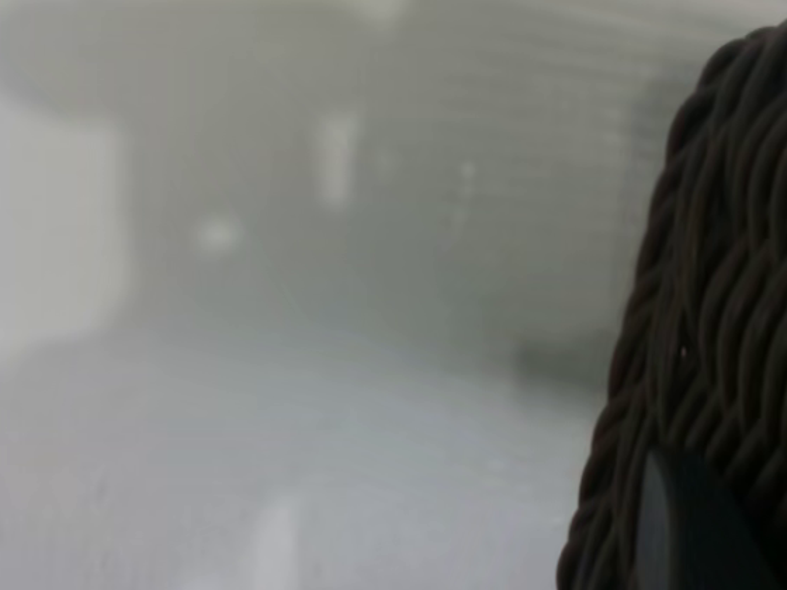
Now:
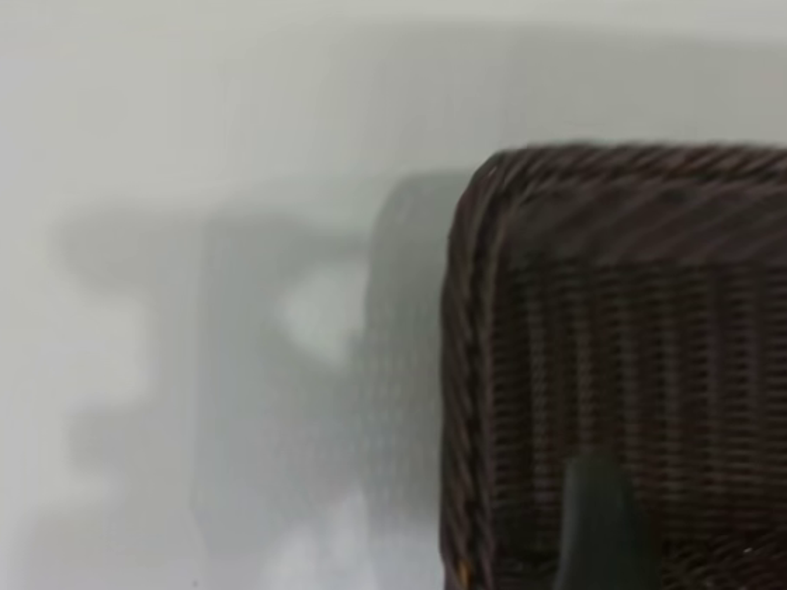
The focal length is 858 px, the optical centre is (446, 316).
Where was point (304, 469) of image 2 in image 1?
[308, 315]
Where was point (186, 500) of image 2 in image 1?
[124, 330]
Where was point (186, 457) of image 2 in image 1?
[131, 264]
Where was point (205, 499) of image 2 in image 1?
[154, 333]
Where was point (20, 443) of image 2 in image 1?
out of view
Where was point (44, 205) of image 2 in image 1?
out of view
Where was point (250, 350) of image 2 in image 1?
[254, 117]
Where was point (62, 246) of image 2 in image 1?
out of view
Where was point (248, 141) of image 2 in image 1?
out of view
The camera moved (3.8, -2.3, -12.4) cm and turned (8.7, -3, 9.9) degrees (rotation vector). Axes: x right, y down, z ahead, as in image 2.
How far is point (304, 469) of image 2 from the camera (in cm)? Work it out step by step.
In image 1: (308, 315)
Lens distortion: small
Without the rotation = (308, 315) rotated by (-8.7, 3, -9.9) degrees = (365, 465)
Parallax in x = 365 - 304 = 61 px
Pixels from centre = 365 - 446 = -81 px
Depth = (focal length * move right - pixels from centre * move ahead) / parallax = (858 * 3.8 - (-81) * (-12.4)) / 61 = (3260.4 - 1004.4) / 61 = 2256 / 61 = 37.0 cm
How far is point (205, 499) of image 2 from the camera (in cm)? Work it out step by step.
In image 1: (154, 333)
Lens distortion: small
Without the rotation = (154, 333) rotated by (-8.7, 3, -9.9) degrees = (217, 509)
Parallax in x = 217 - 205 = 12 px
Pixels from centre = 217 - 446 = -229 px
Depth = (focal length * move right - pixels from centre * move ahead) / parallax = (858 * 3.8 - (-229) * (-12.4)) / 12 = (3260.4 - 2839.6) / 12 = 420.8 / 12 = 35.1 cm
